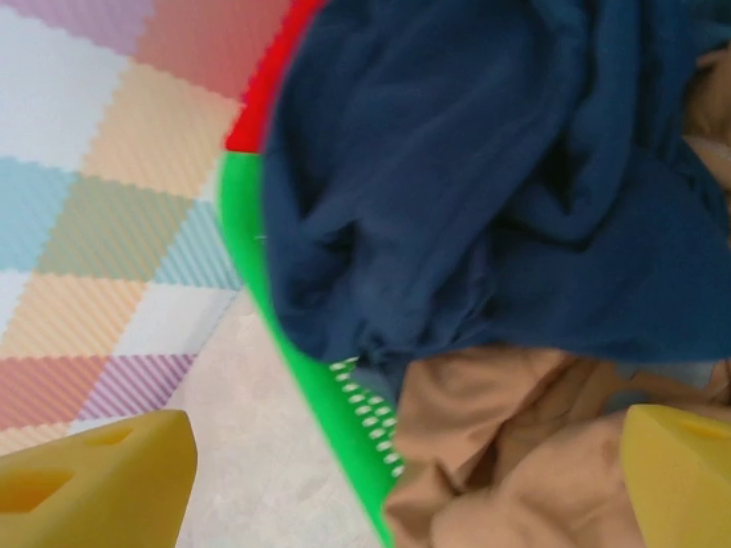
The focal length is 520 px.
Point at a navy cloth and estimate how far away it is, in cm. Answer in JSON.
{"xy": [484, 177], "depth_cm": 15.5}
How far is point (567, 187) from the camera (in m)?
0.156
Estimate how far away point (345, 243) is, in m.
0.232
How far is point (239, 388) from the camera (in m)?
0.462
